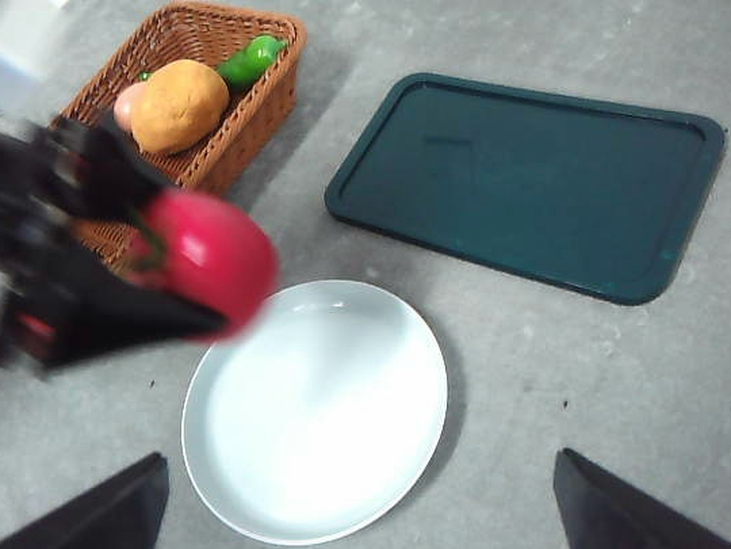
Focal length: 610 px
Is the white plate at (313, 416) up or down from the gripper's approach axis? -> Shift down.
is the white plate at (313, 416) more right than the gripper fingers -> nope
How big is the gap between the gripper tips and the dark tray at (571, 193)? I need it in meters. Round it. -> Close to 0.37 m.
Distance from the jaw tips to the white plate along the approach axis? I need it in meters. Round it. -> Close to 0.26 m.
